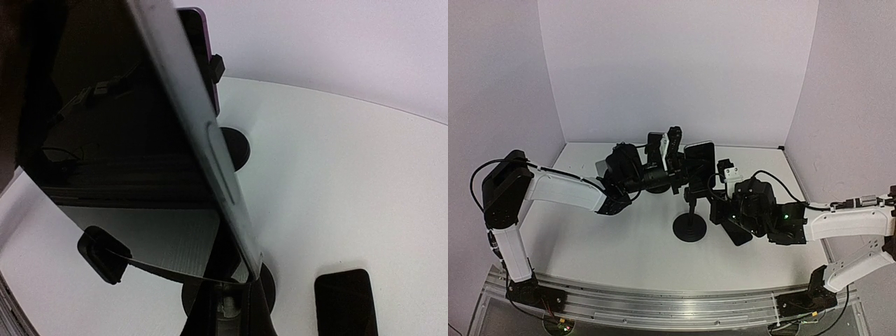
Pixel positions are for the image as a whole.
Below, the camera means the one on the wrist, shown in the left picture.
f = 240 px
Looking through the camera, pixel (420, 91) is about 40.2 centimeters away.
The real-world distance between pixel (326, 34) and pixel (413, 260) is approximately 46.7 centimeters.
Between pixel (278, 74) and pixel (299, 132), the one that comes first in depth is pixel (299, 132).
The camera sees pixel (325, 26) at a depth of 42.5 centimeters.
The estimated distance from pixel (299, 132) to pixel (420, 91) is 33.3 centimeters.
